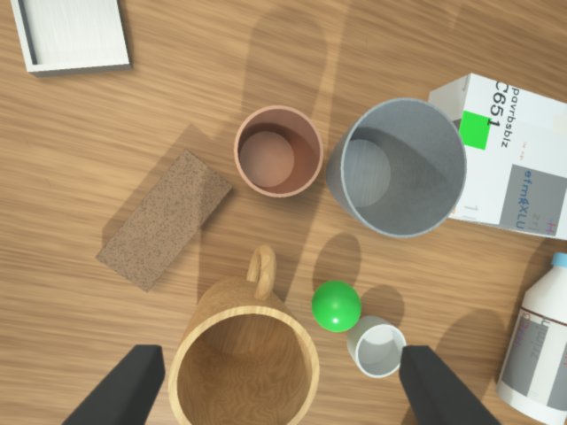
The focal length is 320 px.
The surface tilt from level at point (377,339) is 0 deg.
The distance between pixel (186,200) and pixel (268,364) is 14.5 cm.
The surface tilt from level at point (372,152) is 0 deg.
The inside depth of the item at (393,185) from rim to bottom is 7.4 cm.
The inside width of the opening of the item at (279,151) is 5.7 cm.
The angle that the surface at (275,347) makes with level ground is 84 deg.
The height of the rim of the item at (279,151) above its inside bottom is 5.9 cm.
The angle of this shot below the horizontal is 78 deg.
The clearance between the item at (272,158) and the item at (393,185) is 0.8 cm.
